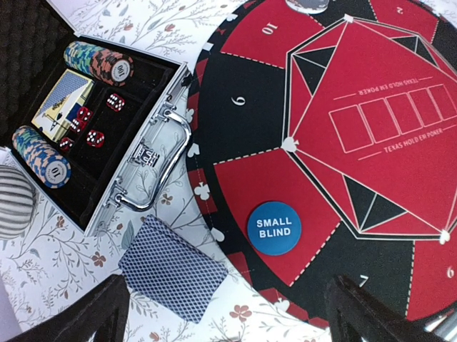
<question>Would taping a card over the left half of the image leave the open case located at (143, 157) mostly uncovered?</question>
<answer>No</answer>
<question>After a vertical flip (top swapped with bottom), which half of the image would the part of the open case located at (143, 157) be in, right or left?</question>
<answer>Left</answer>
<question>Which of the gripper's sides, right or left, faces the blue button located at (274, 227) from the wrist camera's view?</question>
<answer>Right</answer>
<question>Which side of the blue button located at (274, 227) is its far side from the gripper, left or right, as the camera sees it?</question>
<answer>Right</answer>
